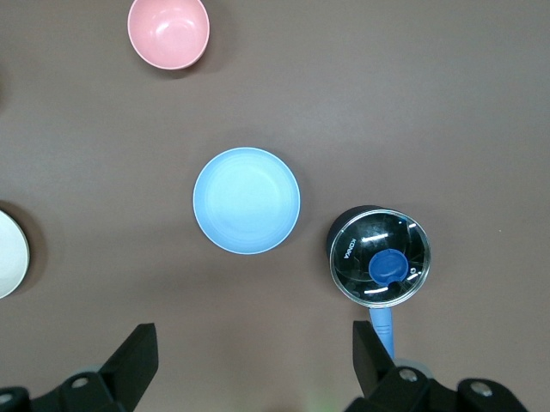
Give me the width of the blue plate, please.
About 20.1 cm.
